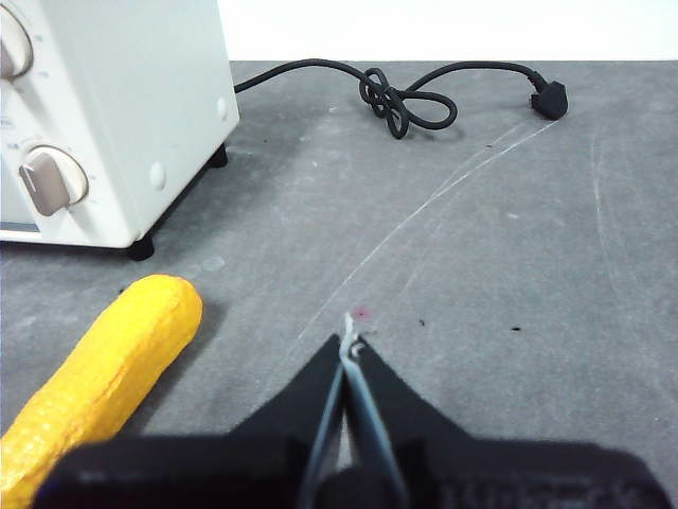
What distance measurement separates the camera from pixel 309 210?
1.266 feet

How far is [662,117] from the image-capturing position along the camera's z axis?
19.71 inches

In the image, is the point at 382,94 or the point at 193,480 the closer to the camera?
the point at 193,480

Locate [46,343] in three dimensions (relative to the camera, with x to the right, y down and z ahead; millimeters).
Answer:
(-177, 53, 281)

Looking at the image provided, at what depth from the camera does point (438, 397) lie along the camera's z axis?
0.791 feet

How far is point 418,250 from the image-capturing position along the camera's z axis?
337 millimetres

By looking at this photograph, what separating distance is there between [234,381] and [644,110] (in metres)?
0.510

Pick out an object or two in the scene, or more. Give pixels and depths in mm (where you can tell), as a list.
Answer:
- corn (101,371): 218 mm
- cord (424,95)

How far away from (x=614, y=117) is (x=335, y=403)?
523mm

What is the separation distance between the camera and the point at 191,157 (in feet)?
1.199

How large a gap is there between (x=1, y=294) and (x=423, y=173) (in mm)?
332

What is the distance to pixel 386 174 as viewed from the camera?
0.429 meters

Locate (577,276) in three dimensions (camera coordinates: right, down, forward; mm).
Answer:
(148, 15, 309)

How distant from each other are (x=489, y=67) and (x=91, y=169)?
0.435m

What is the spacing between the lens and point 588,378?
0.809 ft

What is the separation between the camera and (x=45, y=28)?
224mm

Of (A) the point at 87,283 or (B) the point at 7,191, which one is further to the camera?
(A) the point at 87,283

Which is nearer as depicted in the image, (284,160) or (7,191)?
(7,191)
